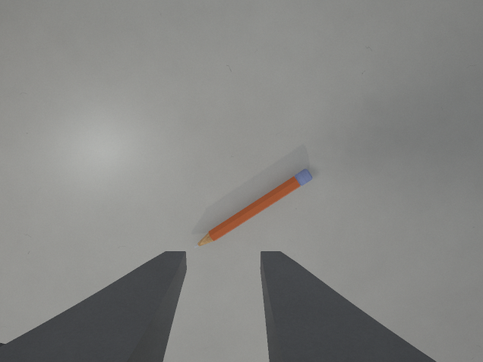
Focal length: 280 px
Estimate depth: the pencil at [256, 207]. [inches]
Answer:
about 8.0 in
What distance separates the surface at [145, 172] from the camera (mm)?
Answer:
about 203 mm
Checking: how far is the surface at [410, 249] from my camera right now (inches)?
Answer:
about 8.9 in
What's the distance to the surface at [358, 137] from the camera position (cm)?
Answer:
about 19.9 cm
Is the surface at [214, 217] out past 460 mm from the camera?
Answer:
no
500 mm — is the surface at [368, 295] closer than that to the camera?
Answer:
yes
